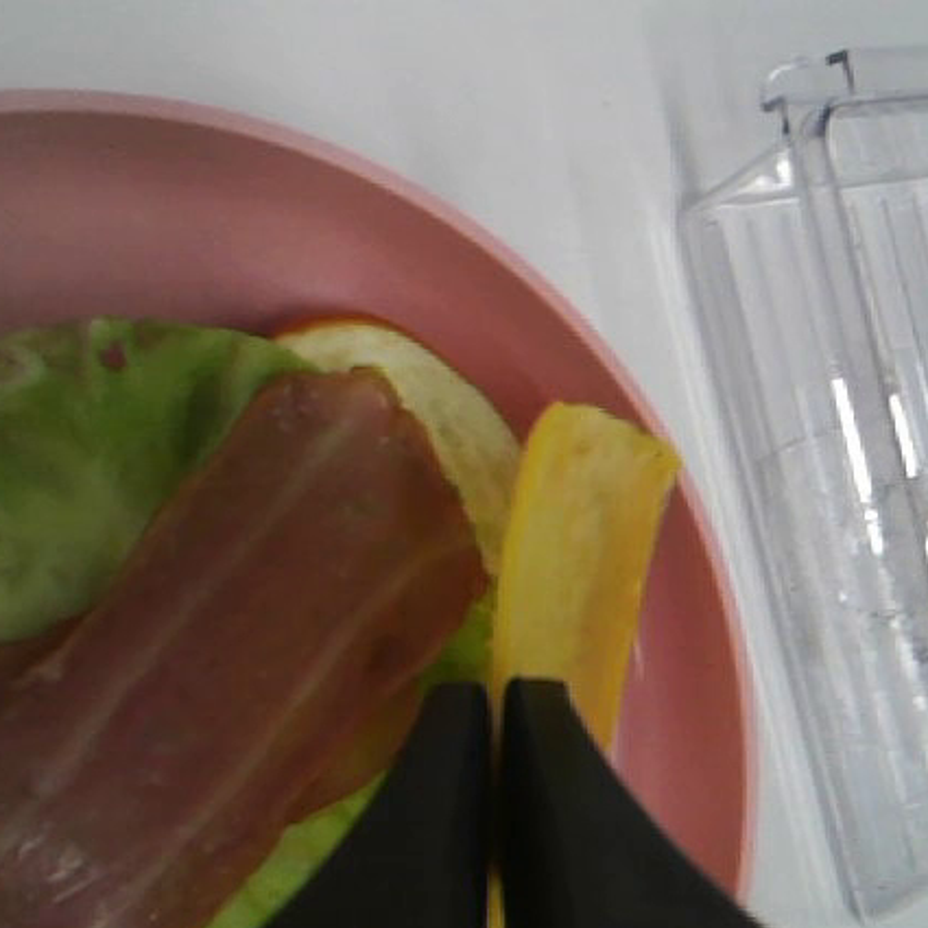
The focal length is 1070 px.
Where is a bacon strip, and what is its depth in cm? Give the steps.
Position in the image: (20, 889)
Endpoints: (40, 666), (255, 865)
Size in the image = √((255 - 40)² + (865 - 666)²) = 293 px
True size ≈ 4.2 cm
Depth = focal length · true size / size in the image = 1070 · 4.2 / 293 = 15.3 cm
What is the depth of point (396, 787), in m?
0.09
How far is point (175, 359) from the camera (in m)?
0.16
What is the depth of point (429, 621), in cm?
17.6
